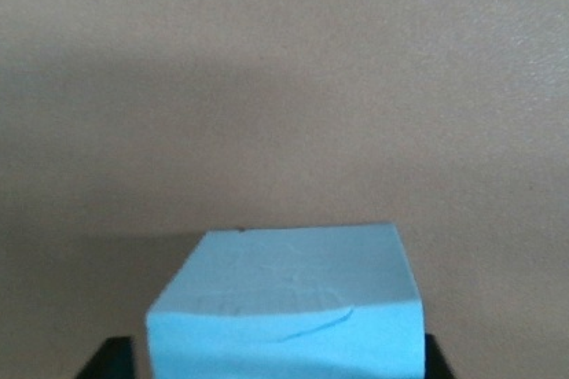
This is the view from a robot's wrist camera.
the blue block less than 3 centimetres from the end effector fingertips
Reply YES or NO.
NO.
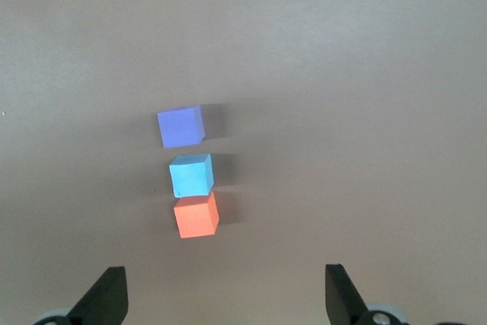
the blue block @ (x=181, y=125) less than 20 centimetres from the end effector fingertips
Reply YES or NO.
NO.
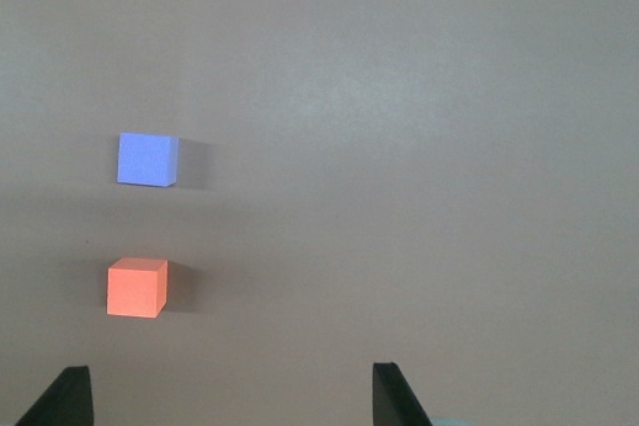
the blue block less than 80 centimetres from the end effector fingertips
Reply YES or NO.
YES.
